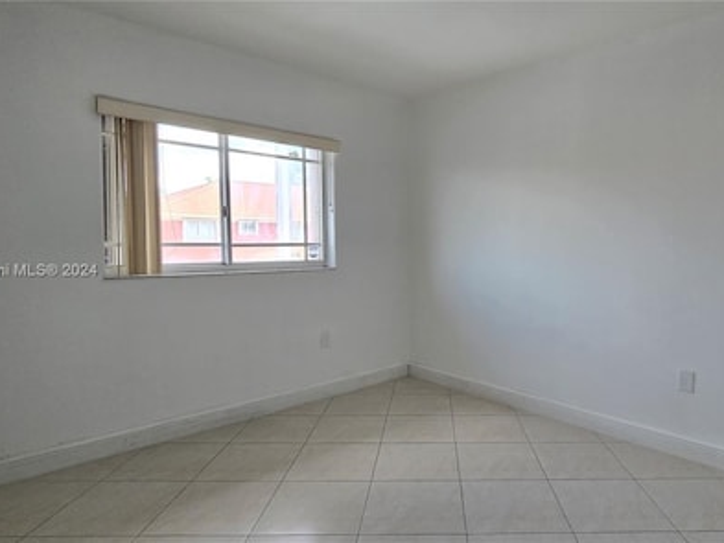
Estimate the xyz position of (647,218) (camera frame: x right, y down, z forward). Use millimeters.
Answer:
(1600, -301, 2345)

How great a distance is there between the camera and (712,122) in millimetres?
2059

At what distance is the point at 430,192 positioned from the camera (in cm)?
376

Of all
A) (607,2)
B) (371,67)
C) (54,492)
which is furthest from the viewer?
(371,67)

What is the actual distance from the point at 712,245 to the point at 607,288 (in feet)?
2.03

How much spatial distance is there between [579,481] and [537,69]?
2.49 meters

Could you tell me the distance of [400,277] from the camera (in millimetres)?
3982

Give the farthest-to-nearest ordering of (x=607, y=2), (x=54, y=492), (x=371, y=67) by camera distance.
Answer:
(x=371, y=67) → (x=54, y=492) → (x=607, y=2)

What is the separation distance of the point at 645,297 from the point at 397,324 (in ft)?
6.84

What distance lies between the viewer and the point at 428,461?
2473mm

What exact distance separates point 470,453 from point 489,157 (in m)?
2.02

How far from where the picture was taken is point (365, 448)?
2.70m

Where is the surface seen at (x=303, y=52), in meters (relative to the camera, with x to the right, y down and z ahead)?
(-0.34, -1.38, 3.04)

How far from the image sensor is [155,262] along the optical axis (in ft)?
9.61

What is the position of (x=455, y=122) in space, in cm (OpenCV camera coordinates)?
(74, -115, 351)

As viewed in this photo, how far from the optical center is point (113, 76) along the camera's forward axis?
275cm

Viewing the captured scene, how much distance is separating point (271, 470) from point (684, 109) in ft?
9.38

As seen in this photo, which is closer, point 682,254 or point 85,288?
point 682,254

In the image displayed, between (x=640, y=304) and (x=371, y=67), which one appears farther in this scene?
(x=371, y=67)

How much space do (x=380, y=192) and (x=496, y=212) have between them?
1.02 metres

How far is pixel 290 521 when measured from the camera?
204cm

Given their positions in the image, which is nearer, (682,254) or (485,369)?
(682,254)

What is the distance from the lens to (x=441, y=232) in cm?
371
